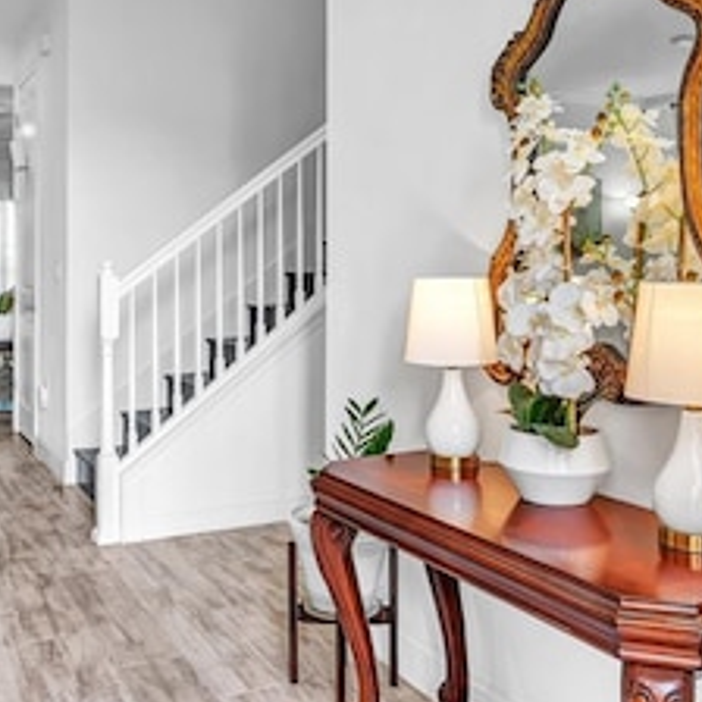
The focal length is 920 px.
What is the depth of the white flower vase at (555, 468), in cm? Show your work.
Endpoints: (498, 461), (610, 461)
True size ≈ 22.4 cm
Apparent size = 610 - 498 = 112 px
Depth = focal length * true size / apparent size = 920 * 22.4 / 112 = 184.0 cm
